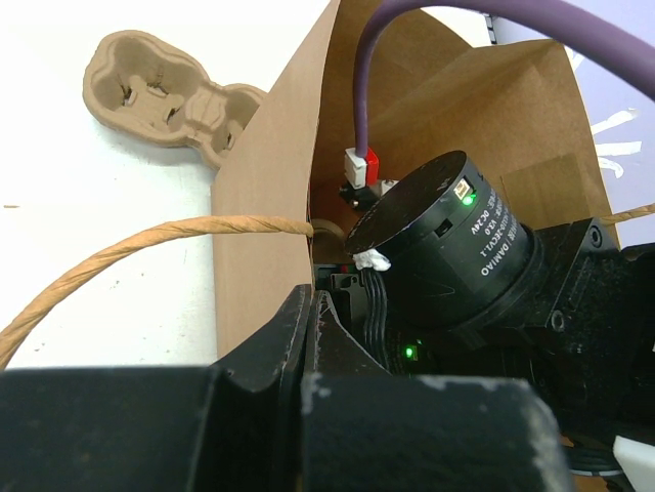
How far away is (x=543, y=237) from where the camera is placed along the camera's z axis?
0.149 m

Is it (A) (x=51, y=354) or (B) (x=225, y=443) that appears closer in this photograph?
(B) (x=225, y=443)

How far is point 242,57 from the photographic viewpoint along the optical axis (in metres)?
0.495

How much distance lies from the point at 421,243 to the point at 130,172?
37.1cm

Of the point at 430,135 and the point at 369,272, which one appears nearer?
the point at 369,272

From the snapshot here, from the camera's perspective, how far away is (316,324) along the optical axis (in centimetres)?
10.5

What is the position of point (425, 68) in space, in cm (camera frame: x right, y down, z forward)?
(5.2, -9.5, 20.8)

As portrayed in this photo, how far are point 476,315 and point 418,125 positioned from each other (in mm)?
174

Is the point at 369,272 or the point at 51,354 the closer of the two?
the point at 369,272

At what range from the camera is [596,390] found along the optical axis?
0.123 m

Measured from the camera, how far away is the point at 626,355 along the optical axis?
0.127 meters

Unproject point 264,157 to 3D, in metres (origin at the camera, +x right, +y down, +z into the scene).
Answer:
(-0.033, -0.051, 0.220)

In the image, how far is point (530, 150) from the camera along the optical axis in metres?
0.223

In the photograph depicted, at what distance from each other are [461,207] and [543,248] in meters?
0.039

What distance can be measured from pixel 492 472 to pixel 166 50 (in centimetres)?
45.8

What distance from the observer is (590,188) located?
0.204 metres

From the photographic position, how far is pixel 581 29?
0.082 metres
